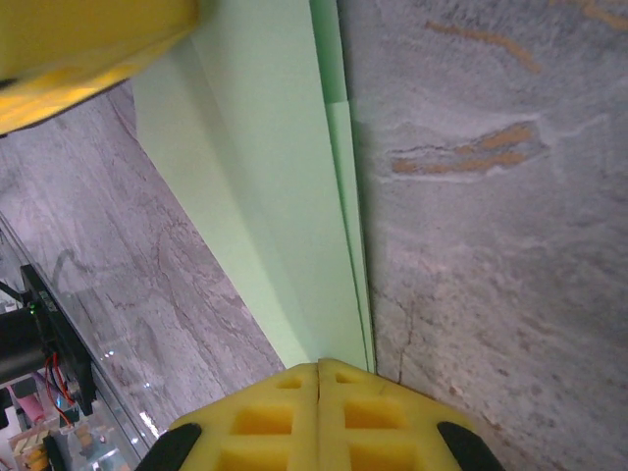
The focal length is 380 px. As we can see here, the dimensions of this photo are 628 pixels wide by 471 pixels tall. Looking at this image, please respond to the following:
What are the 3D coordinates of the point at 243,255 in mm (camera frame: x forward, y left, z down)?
(109, 20, 6)

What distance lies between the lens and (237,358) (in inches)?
5.01

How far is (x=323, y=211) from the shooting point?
0.082 meters

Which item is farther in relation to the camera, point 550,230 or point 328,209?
point 328,209

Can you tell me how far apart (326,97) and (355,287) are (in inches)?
1.53

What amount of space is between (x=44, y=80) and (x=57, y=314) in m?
0.362

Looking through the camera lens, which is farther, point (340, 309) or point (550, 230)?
point (340, 309)

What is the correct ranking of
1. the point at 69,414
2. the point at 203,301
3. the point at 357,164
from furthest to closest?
the point at 69,414 > the point at 203,301 > the point at 357,164

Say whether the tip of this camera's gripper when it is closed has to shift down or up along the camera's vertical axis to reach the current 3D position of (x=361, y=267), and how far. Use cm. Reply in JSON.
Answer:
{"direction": "up", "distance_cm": 2.9}

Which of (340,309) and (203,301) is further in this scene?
(203,301)

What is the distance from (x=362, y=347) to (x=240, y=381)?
0.063m

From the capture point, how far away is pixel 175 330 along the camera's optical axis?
161mm

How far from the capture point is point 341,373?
0.083 meters

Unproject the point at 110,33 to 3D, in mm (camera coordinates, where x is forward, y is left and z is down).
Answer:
(66, 36, -35)

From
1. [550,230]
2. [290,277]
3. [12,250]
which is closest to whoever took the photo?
[550,230]

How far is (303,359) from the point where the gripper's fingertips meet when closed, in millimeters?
9

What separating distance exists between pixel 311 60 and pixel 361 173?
24 millimetres

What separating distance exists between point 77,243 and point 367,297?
9.43 inches

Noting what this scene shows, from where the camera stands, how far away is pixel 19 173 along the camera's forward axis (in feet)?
1.140

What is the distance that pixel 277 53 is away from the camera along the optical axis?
0.261ft

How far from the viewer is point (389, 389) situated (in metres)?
0.075

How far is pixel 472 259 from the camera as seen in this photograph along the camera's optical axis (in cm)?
6.2

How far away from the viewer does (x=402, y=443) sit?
5.9cm

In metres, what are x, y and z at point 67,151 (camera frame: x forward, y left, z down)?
(0.217, 0.142, -0.048)

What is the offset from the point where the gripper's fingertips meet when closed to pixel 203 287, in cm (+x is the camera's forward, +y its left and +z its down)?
(3.9, 4.0, -1.8)

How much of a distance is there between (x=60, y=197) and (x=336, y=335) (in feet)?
0.809

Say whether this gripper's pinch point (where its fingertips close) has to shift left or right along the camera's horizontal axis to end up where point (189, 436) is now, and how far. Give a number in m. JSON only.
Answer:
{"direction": "left", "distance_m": 0.021}
